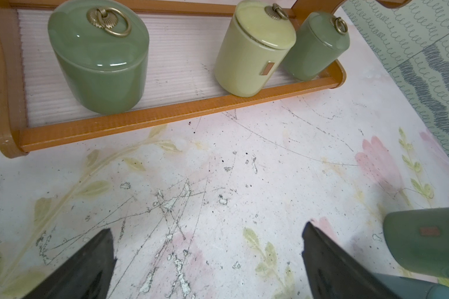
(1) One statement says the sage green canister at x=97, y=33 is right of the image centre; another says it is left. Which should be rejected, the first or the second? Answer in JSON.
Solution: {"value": "the first"}
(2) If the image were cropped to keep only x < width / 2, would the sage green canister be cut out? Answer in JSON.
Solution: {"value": "no"}
